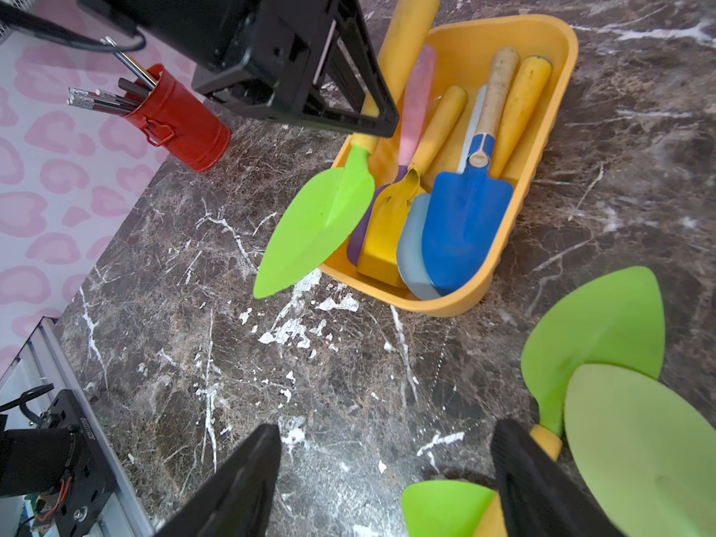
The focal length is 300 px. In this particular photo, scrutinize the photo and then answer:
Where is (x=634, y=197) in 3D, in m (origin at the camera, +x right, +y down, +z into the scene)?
(0.207, -0.049, 0.209)

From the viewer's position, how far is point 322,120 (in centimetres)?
15.1

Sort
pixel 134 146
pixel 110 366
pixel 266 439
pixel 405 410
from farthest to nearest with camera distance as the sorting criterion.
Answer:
pixel 134 146 → pixel 110 366 → pixel 405 410 → pixel 266 439

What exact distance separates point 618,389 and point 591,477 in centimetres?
5.0

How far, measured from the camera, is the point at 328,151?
39.6 cm

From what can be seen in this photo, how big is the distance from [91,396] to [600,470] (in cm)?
57.7

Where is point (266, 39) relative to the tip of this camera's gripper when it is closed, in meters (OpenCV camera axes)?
(-0.042, -0.132, 0.022)

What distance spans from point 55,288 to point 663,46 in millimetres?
923

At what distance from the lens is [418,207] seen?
241 mm

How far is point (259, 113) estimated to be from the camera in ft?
0.487

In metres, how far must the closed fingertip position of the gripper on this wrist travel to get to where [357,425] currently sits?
0.168

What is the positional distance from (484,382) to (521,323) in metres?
0.049

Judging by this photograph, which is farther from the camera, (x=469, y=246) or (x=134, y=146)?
(x=134, y=146)

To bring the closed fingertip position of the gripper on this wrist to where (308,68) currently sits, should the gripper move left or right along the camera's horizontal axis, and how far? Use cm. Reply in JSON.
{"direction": "left", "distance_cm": 2.8}

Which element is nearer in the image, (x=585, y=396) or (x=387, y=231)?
(x=585, y=396)

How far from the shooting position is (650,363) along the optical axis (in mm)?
169

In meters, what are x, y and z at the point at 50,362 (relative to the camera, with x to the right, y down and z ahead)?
(-0.497, 0.143, 0.528)

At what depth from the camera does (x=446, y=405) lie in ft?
0.724

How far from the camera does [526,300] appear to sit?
22.0 centimetres

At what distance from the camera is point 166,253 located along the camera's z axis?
489 mm

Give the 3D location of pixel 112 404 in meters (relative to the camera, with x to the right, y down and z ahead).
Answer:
(-0.314, 0.164, 0.411)

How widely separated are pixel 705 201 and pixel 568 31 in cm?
14.7

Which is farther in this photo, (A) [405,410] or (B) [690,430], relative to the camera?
(A) [405,410]

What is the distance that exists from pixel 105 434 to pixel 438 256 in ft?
1.499

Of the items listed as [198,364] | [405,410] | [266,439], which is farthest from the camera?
[198,364]

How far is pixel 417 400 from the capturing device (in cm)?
23.2

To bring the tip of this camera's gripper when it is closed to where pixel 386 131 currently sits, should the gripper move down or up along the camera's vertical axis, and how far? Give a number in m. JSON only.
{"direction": "up", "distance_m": 0.131}
